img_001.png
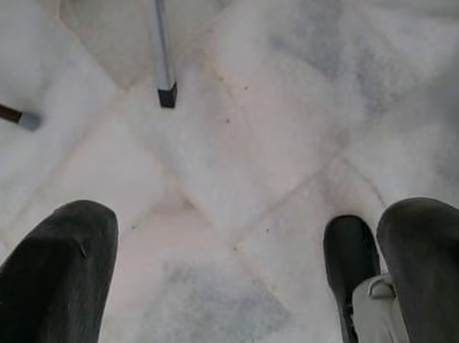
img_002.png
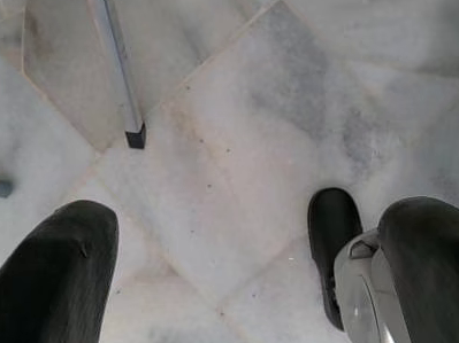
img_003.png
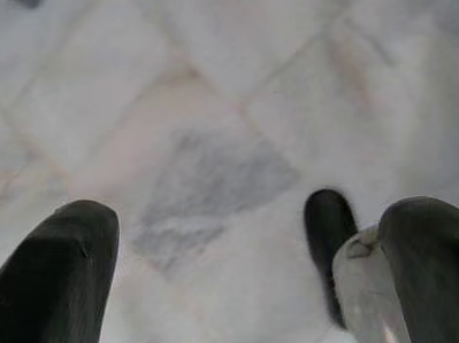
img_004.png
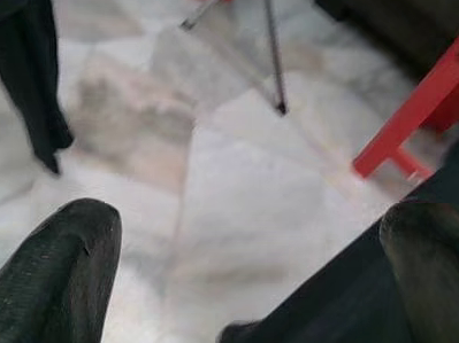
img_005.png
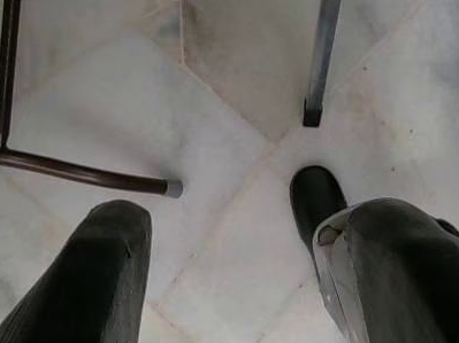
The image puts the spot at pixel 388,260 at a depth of 80mm.
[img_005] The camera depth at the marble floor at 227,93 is 640mm.
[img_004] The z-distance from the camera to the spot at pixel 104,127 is 1089mm.
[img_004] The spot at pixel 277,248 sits 955mm from the camera.
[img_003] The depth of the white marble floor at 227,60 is 673mm.
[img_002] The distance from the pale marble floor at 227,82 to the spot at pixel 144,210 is 214mm.
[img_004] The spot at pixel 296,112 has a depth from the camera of 1208mm.
